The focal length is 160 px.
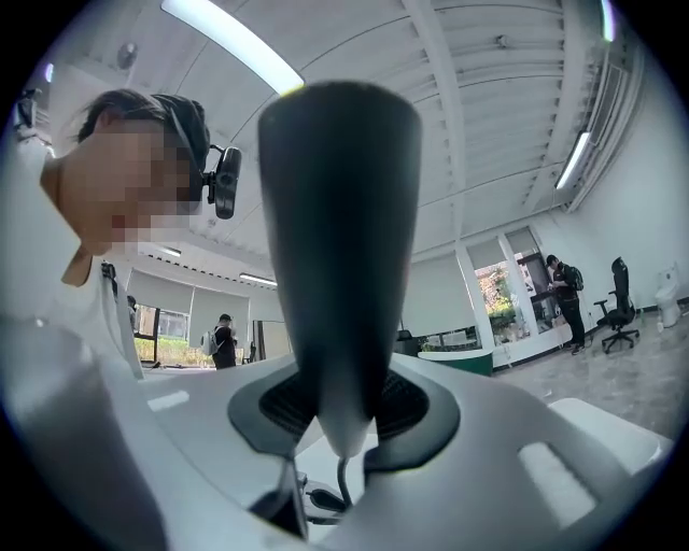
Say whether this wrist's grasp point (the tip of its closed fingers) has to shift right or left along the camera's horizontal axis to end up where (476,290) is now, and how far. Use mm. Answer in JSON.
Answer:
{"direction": "right", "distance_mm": 2453}

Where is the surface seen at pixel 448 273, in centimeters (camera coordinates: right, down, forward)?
(210.1, 4.2, 311.4)

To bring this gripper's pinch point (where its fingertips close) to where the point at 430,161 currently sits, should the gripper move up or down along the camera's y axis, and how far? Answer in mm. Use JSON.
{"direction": "up", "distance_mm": 1321}

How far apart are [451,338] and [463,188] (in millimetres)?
2869

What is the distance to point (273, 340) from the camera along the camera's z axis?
14.325ft

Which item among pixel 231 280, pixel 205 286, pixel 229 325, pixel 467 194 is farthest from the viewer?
pixel 231 280

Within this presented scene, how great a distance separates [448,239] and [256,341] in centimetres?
559.5

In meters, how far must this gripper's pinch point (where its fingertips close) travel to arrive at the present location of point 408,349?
2.802

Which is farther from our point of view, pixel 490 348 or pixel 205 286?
pixel 205 286

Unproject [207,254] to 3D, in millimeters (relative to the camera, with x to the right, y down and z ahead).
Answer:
(-2944, -362, 2726)

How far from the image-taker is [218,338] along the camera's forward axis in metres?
2.313

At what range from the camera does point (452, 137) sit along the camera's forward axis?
3.770ft

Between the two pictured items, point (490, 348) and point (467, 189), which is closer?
point (467, 189)

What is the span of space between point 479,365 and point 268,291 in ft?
19.078

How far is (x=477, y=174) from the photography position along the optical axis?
5.537 ft

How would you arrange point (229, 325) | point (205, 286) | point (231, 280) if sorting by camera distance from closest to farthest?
1. point (229, 325)
2. point (205, 286)
3. point (231, 280)

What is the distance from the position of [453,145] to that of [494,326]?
10.226ft

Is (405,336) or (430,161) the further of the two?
(405,336)

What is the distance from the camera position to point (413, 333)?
127.83 inches

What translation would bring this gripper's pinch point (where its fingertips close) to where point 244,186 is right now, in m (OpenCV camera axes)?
(-1.193, -1.037, 1.448)

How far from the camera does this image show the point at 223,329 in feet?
7.911

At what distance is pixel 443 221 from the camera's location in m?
2.649

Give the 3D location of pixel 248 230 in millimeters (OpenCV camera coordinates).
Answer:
(-1613, -658, 2308)

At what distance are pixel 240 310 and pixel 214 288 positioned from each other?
101.2 centimetres

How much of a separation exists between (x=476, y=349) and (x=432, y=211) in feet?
9.416

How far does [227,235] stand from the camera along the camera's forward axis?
7.527 feet

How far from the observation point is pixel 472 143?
1273 mm
